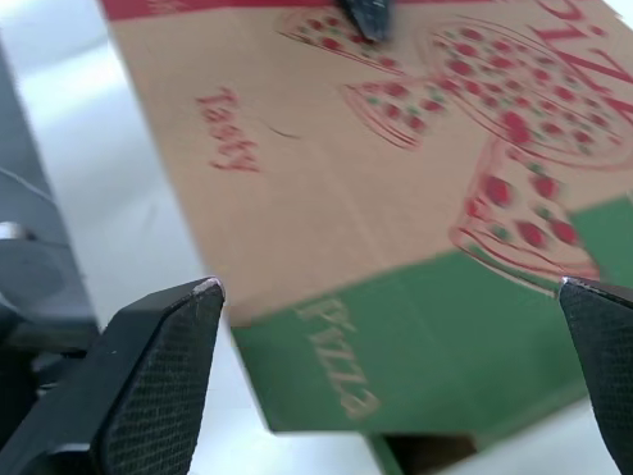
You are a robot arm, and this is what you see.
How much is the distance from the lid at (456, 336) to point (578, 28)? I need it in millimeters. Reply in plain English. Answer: The estimated distance from point (578, 28) to the lid at (456, 336) is 200 mm.
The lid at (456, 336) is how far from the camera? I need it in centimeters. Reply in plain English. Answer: The distance from the camera to the lid at (456, 336) is 12.6 cm.
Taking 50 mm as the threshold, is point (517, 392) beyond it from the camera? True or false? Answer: true
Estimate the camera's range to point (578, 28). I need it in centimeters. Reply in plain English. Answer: From the viewpoint of this photo, point (578, 28) is 24.6 cm away.
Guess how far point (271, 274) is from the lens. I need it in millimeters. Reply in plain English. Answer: The depth of point (271, 274) is 129 mm.
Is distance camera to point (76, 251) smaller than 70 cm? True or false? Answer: true
